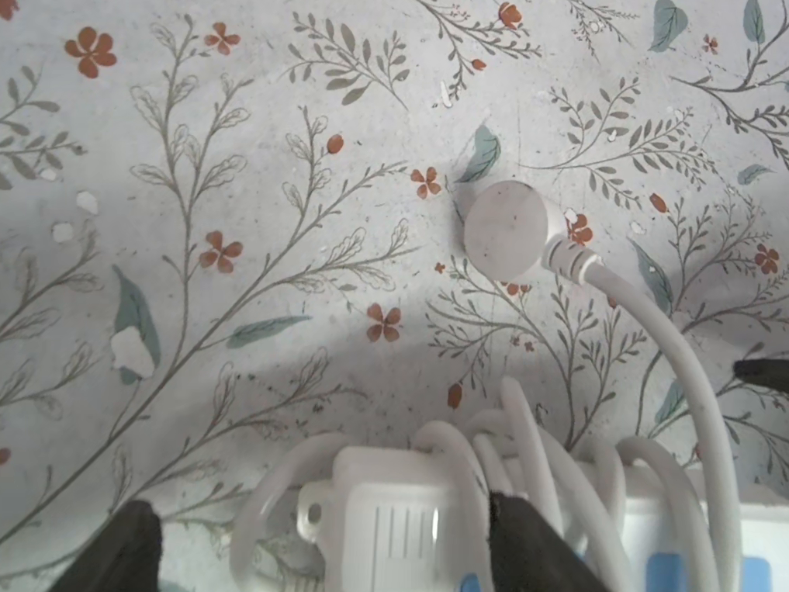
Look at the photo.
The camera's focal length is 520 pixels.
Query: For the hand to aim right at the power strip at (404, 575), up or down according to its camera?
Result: down
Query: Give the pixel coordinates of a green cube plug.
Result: not in the image
